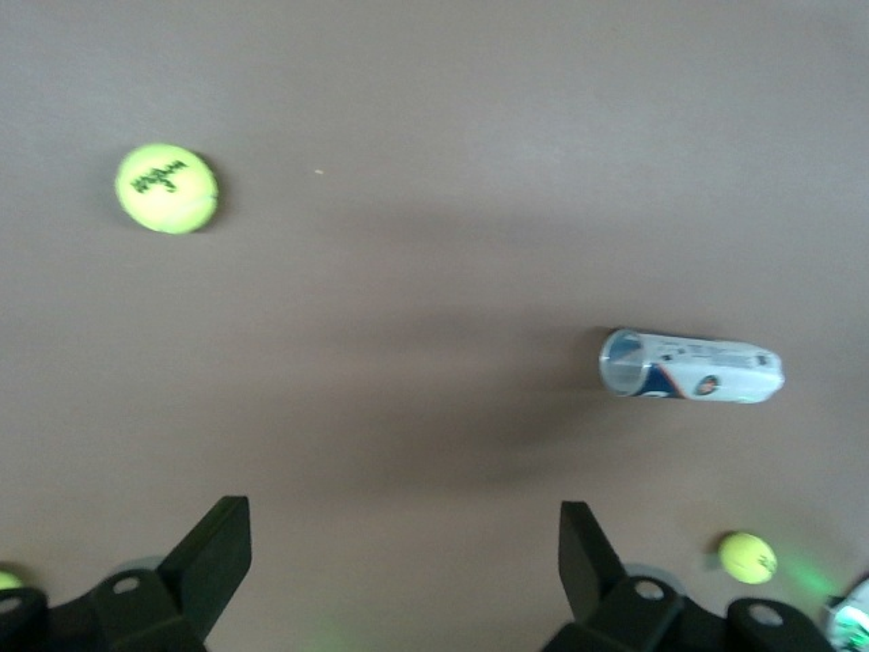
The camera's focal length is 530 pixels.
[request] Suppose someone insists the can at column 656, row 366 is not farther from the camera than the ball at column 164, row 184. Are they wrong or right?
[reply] wrong
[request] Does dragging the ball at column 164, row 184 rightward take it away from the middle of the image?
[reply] no
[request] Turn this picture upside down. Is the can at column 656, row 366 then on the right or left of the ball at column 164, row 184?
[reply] left
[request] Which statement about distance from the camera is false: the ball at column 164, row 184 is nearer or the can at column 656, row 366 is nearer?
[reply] the can is nearer
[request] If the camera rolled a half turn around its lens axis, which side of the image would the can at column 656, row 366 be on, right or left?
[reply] left
